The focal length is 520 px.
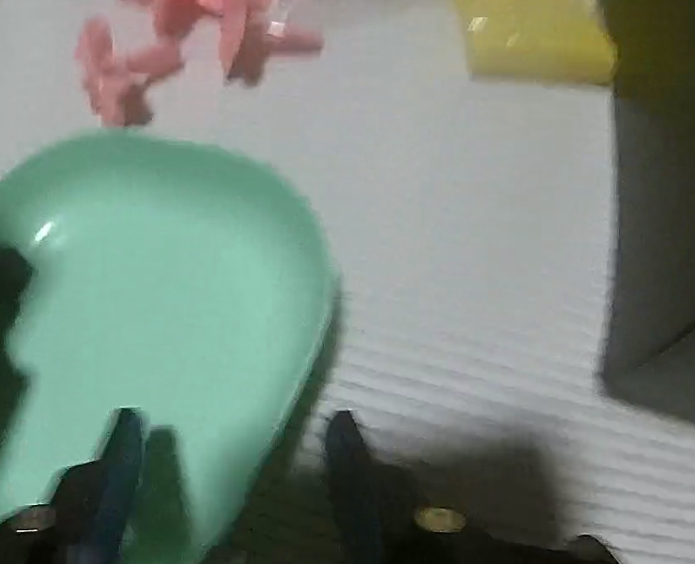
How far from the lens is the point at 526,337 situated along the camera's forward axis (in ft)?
0.446

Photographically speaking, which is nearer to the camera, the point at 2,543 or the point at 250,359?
the point at 2,543

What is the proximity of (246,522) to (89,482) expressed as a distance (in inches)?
1.99

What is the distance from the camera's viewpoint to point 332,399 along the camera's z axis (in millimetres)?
132

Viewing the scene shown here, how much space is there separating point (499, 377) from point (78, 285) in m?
0.129

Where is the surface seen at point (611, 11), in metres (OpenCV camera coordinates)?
(0.121, -0.113, 0.182)

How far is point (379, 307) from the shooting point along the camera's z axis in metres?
0.142

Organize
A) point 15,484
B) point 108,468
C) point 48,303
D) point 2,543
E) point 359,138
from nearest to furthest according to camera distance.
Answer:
point 2,543 → point 108,468 → point 15,484 → point 48,303 → point 359,138

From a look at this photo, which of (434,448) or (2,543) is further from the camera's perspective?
(434,448)

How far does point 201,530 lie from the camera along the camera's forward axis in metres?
0.117

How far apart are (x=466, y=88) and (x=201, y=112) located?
0.098m

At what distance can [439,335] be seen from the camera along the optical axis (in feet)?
0.453

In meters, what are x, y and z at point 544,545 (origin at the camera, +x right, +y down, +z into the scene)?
(0.053, 0.064, 0.112)

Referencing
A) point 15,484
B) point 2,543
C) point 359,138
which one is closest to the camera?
point 2,543

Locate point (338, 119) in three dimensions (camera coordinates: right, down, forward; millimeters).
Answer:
(-2, -56, 173)

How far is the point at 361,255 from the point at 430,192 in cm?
3.1

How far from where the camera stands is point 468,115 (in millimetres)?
171

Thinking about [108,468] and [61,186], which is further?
[61,186]

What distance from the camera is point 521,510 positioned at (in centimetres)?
11.7

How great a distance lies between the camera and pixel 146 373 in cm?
13.6

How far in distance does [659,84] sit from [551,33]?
0.045 metres

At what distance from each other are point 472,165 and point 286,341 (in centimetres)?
8.1

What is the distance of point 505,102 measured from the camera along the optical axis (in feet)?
0.567
